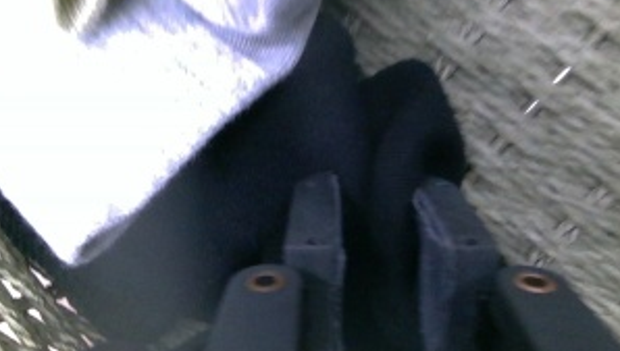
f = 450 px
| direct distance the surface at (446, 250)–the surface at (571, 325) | 21mm |
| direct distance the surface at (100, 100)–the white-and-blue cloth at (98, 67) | 8mm |
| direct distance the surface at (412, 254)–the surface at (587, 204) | 49mm |
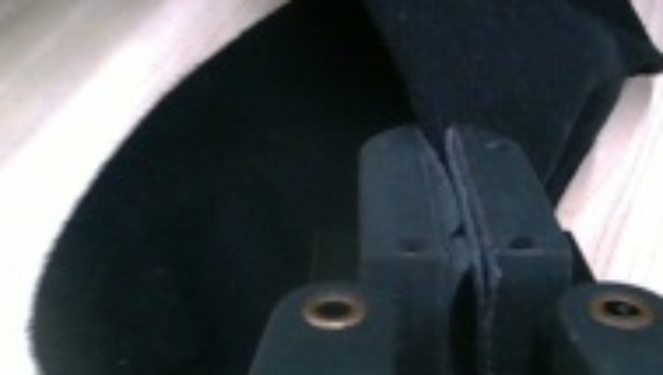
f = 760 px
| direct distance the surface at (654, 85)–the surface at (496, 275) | 150mm |
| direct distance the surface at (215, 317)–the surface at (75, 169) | 47mm |
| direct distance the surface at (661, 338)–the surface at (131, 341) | 74mm |
